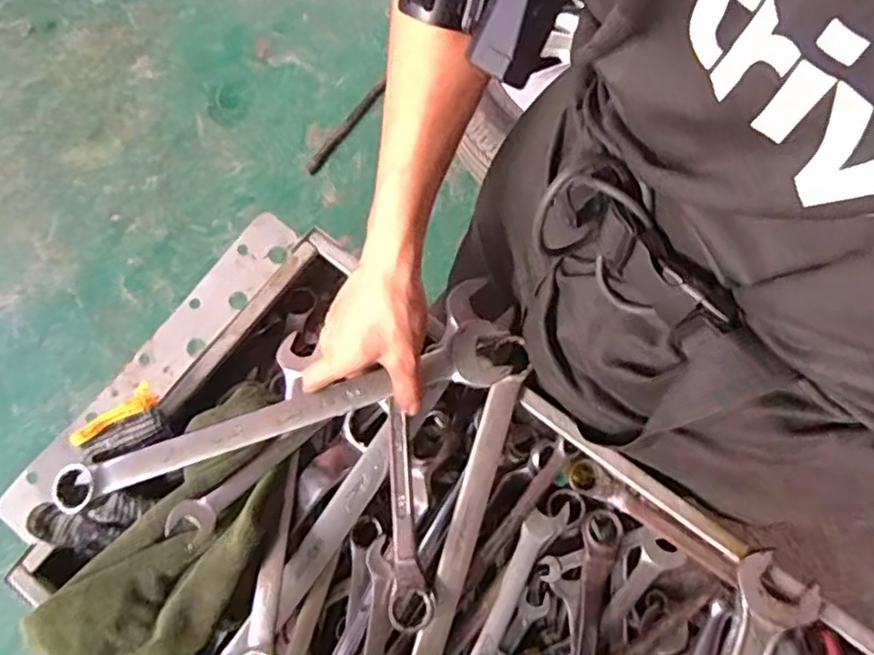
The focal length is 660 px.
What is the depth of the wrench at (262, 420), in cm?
48.7
